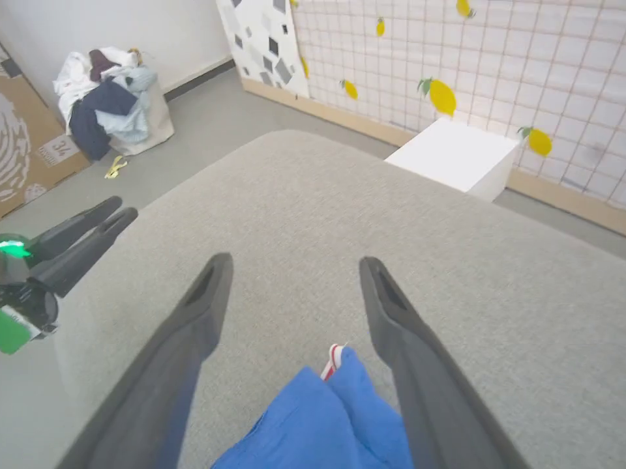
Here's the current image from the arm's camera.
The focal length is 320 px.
Input: Give the depth of pixel (327,201) relative to the camera. Give it in cm. A rough figure will do.
Output: 44 centimetres
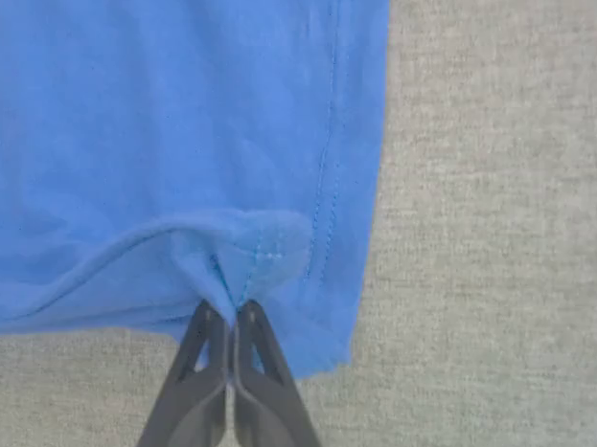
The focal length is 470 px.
Input: Give the depth of pixel (23,305) relative to the camera. Give it in cm. A rough figure will do.
Output: 15 centimetres
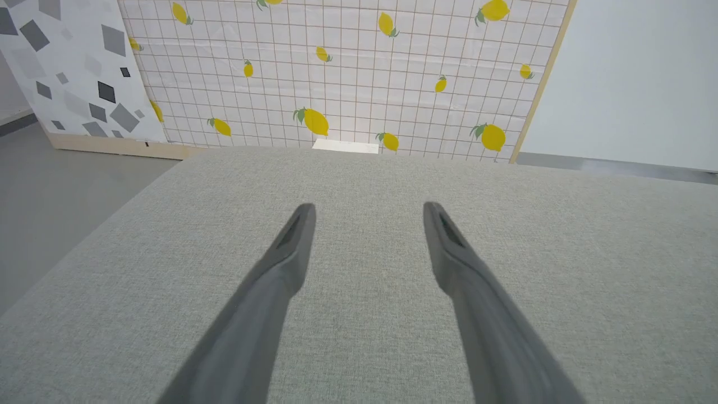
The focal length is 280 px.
Input: Give the depth of pixel (420,348) relative to the camera. Give it in cm. A rough figure will do.
Output: 19 centimetres
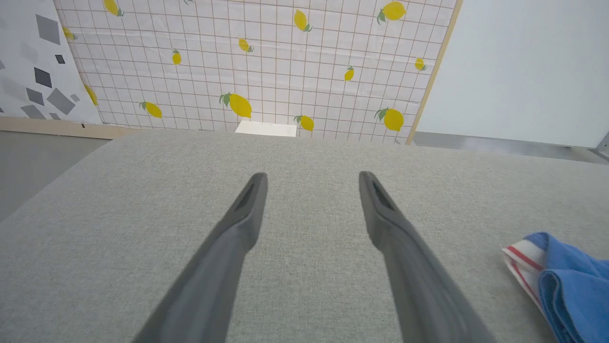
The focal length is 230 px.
Input: Give the depth of pixel (442,187) relative to the camera. Give it in cm. A rough figure will do.
Output: 31 centimetres
